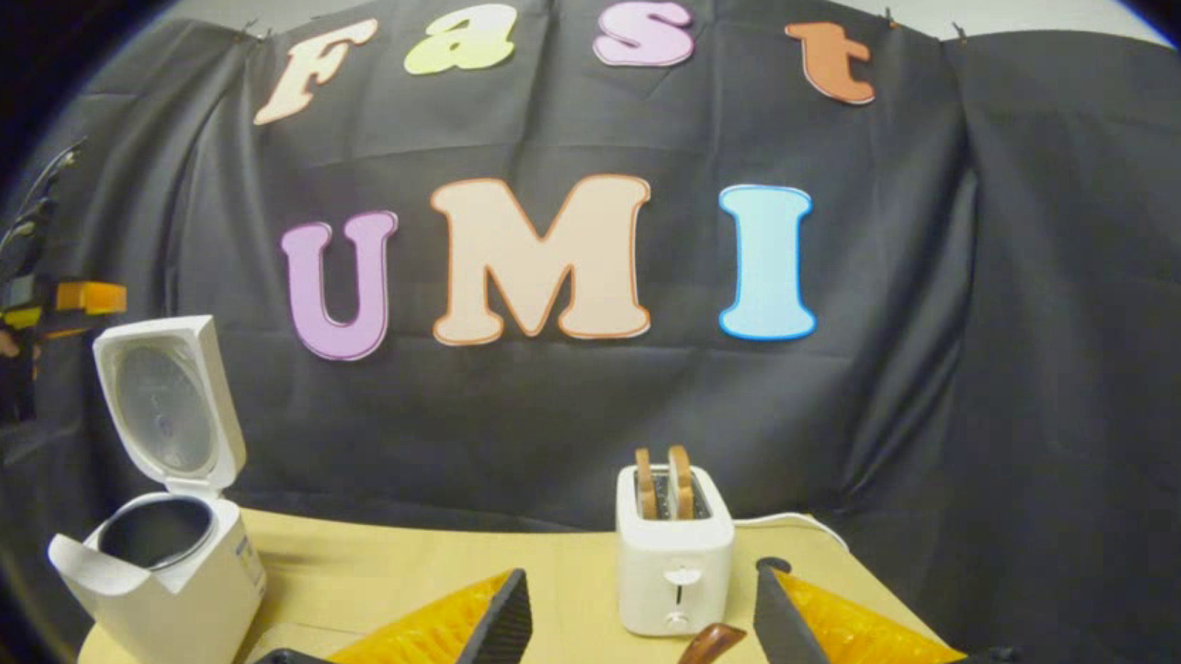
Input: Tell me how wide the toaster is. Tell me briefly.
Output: Something like 11.9 centimeters.
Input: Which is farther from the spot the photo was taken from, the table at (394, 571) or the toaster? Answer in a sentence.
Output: My answer is the table.
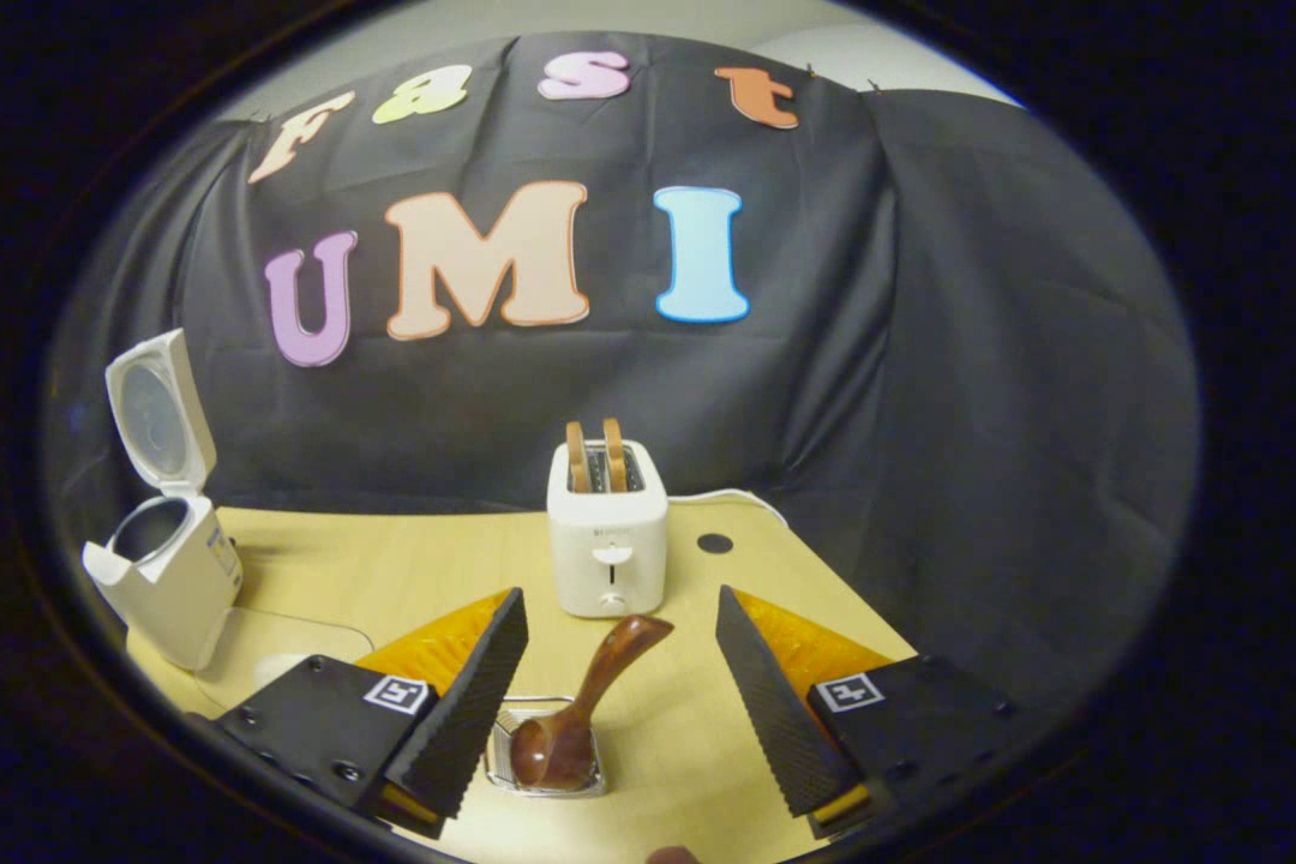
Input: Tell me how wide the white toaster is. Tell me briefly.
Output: Something like 11.4 centimeters.
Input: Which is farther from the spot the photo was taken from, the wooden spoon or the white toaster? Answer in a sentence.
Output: My answer is the white toaster.
